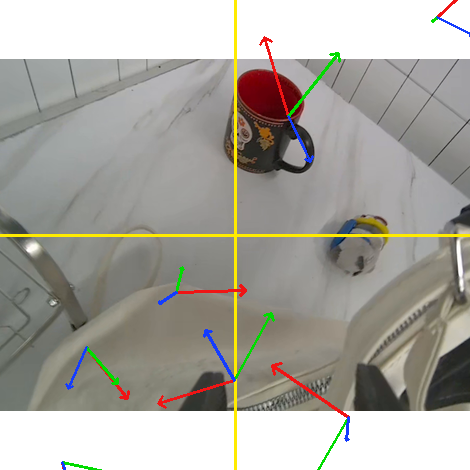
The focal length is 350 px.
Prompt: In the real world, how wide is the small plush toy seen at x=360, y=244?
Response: About 0.063 m across.

